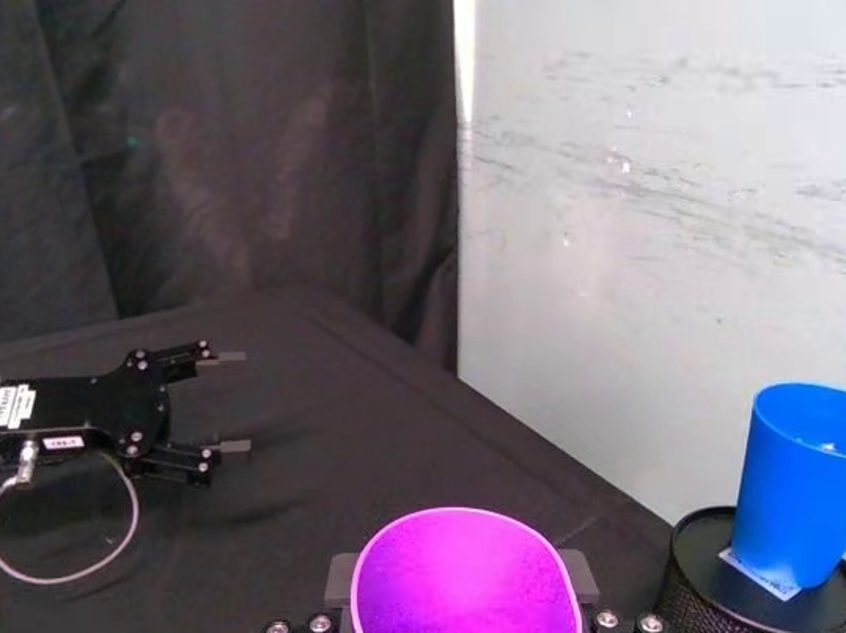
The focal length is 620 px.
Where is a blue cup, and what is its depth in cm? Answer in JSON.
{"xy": [807, 487], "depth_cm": 24.9}
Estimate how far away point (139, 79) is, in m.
0.705
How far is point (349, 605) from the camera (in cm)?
14.6
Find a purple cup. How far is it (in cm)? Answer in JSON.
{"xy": [464, 605], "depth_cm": 16.6}
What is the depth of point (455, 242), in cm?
104.4
